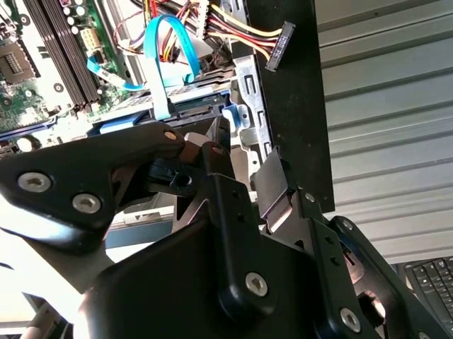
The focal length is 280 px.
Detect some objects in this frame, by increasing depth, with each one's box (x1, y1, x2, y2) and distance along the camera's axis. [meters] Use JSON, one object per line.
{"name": "multicolored wire bundle", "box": [114, 0, 282, 62], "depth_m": 0.154}
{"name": "blue ribbon cable", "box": [144, 15, 200, 121], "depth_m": 0.154}
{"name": "blue ribbon cable", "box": [86, 56, 145, 91], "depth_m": 0.272}
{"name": "green motherboard", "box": [0, 0, 130, 136], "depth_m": 0.346}
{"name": "black keyboard", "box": [405, 257, 453, 338], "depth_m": 0.564}

